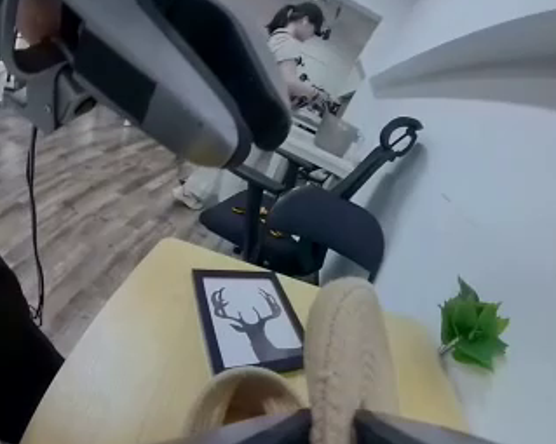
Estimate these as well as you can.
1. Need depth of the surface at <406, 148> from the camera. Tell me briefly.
42.9 inches.
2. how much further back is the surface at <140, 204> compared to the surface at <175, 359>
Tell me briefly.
Estimated 66.0 inches.
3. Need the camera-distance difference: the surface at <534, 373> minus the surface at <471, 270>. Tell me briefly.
Just about -9.9 inches.
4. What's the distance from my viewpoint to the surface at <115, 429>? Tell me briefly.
Somewhere near 8.3 inches.
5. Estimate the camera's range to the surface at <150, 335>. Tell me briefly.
13.0 inches.
